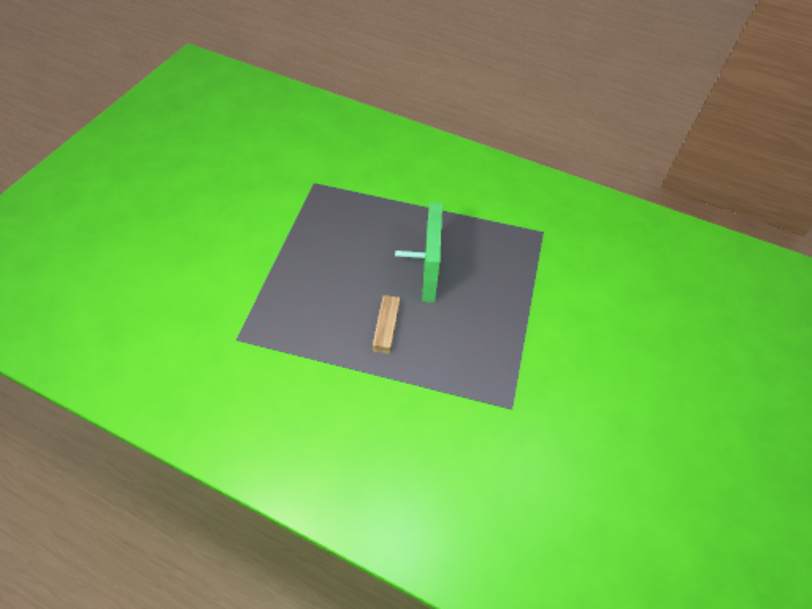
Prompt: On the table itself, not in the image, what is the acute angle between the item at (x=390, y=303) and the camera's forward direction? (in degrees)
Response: approximately 6 degrees

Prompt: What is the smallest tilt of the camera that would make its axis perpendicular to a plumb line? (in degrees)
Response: approximately 56 degrees

